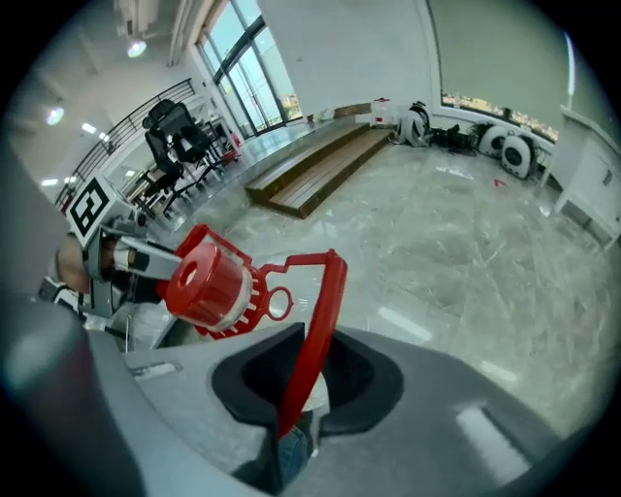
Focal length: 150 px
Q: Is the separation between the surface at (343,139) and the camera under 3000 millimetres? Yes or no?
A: yes
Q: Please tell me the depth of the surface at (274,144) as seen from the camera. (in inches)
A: 62.9 inches
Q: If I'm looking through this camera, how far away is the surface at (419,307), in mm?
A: 429 millimetres
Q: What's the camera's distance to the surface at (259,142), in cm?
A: 243.2 centimetres
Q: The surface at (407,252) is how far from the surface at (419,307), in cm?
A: 23.6 centimetres
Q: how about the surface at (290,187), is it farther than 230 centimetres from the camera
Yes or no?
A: no
